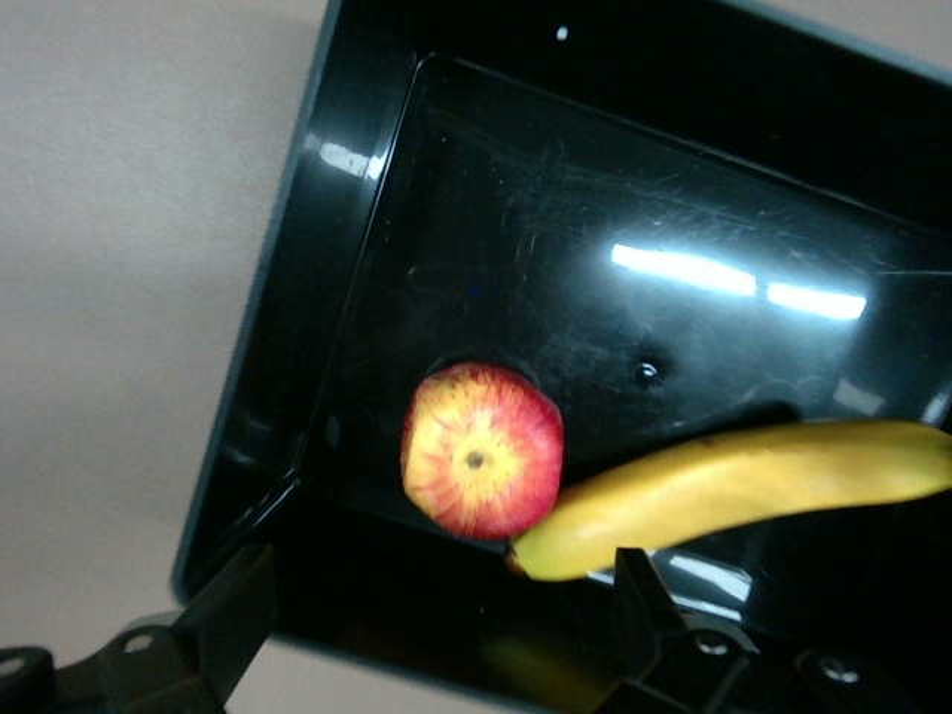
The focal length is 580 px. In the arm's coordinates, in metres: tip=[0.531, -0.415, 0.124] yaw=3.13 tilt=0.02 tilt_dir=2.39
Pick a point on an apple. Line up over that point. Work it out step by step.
Apple: pixel (479, 451)
Going straight down, the gripper lands at: (451, 508)
Offset right in the image ~ 0.011 m
Offset up in the image ~ 0.023 m
Image right, in the arm's axes = (cos(yaw), sin(yaw)) = (cos(3.13), sin(3.13)) = (-1.000, 0.012)
Image up, in the arm's axes = (-sin(yaw), cos(yaw)) = (-0.012, -1.000)
Move = offset right * image right + offset up * image up = 0.011 * (-1.000, 0.012) + 0.023 * (-0.012, -1.000) = (-0.011, -0.023) m
Target = tip + move = (0.531, -0.415) + (-0.011, -0.023) = (0.520, -0.438) m
Distance to move = sqrt((-0.011)**2 + (-0.023)**2) = 0.025 m
Lined up already (within 0.02 m)? 0.025 >= 0.02, so no
